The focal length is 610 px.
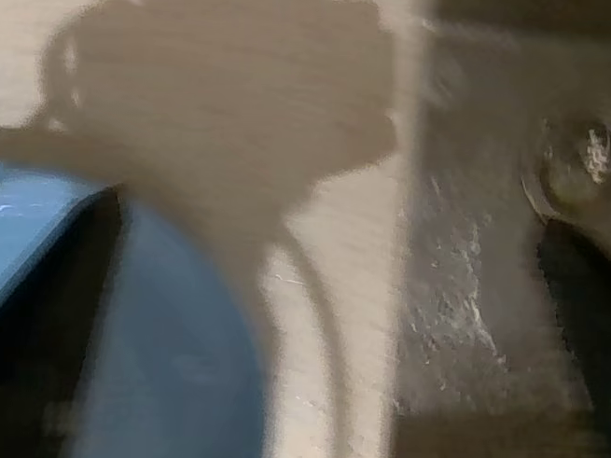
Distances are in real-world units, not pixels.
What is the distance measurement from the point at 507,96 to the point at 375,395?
0.347 metres

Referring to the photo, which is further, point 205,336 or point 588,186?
point 588,186

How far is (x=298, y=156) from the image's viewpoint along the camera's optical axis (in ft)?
0.884

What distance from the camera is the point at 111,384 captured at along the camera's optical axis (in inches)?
9.78

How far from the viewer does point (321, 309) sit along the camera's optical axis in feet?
0.897

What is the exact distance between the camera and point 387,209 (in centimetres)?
28.1

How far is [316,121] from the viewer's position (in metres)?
0.271

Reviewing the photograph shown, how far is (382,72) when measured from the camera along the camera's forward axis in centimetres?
27.9

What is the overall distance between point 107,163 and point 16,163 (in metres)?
0.036

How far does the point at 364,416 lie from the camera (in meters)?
0.280

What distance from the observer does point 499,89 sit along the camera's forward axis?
20.96 inches

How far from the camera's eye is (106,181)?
0.807 feet

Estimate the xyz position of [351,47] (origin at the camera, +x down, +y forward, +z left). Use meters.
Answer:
(-0.081, 0.275, -0.020)

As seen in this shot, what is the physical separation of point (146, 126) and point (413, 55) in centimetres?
12.5

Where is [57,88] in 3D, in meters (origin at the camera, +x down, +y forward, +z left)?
(-0.057, 0.241, 0.100)

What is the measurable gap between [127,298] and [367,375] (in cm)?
11.4

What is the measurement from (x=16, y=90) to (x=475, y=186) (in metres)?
0.392

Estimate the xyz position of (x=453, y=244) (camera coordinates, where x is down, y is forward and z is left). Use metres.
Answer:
(0.014, 0.526, -0.126)

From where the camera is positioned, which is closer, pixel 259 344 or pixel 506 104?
pixel 259 344

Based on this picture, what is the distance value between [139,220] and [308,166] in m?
0.077

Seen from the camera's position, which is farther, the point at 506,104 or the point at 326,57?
the point at 506,104
